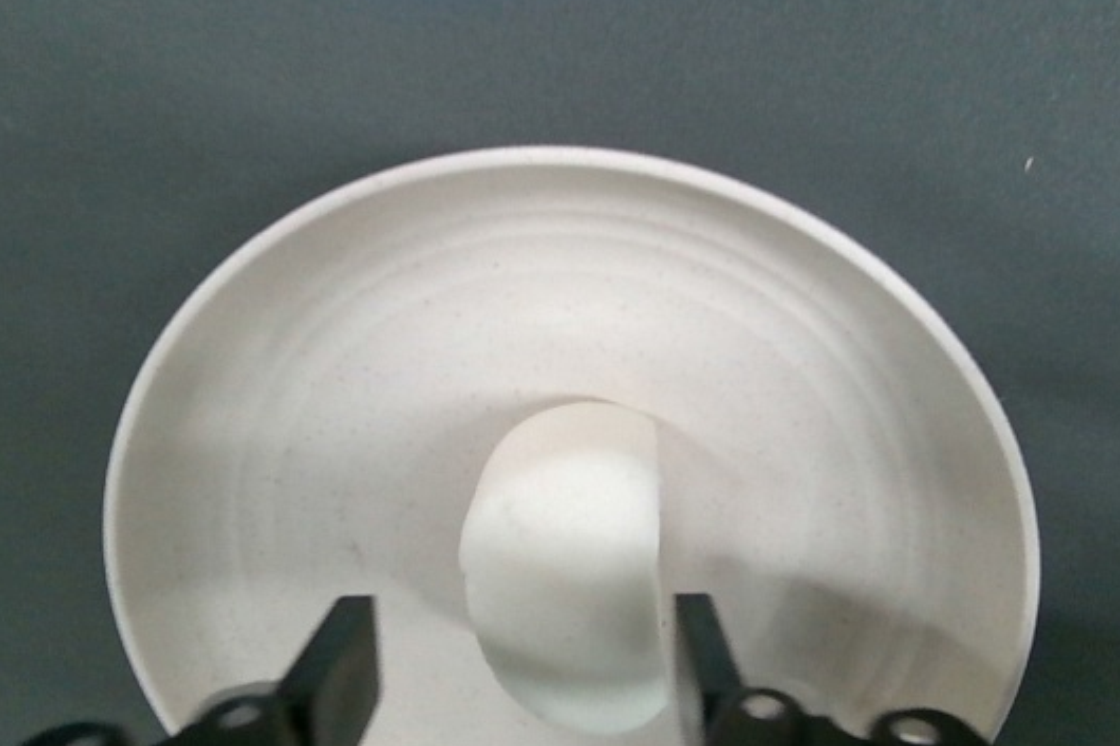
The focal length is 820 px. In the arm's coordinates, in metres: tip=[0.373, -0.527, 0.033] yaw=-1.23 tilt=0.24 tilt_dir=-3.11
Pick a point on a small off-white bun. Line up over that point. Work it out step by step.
Small off-white bun: at (567, 565)
Spot straight below the gripper: (525, 669)
Error right in the picture ≈ 0.010 m
Error up in the picture ≈ 0.024 m
Picture right, in the arm's axes = (cos(yaw), sin(yaw)) = (cos(-1.23), sin(-1.23)) = (0.334, -0.942)
Picture up, in the arm's axes = (-sin(yaw), cos(yaw)) = (0.942, 0.334)
Move = error right × picture right + error up × picture up = 0.010 × (0.334, -0.942) + 0.024 × (0.942, 0.334) = (0.026, -0.001) m
Goal = tip + move = (0.373, -0.527) + (0.026, -0.001) = (0.399, -0.528) m
Distance to move = √(0.026² + (-0.001)²) = 0.026 m
Lined up before moving (within 0.02 m)? 0.026 ≥ 0.02, so no
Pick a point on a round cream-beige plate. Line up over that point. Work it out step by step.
Round cream-beige plate: at (277, 394)
Spot straight below the gripper: (525, 669)
Error right in the picture ≈ -0.056 m
Error up in the picture ≈ 0.048 m
Picture right, in the arm's axes = (cos(yaw), sin(yaw)) = (cos(-1.23), sin(-1.23)) = (0.334, -0.942)
Picture up, in the arm's axes = (-sin(yaw), cos(yaw)) = (0.942, 0.334)
Move = error right × picture right + error up × picture up = -0.056 × (0.334, -0.942) + 0.048 × (0.942, 0.334) = (0.027, 0.069) m
Goal = tip + move = (0.373, -0.527) + (0.027, 0.069) = (0.400, -0.458) m
Distance to move = √(0.027² + 0.069²) = 0.074 m
Lined up before moving (within 0.02 m)? 0.074 ≥ 0.02, so no
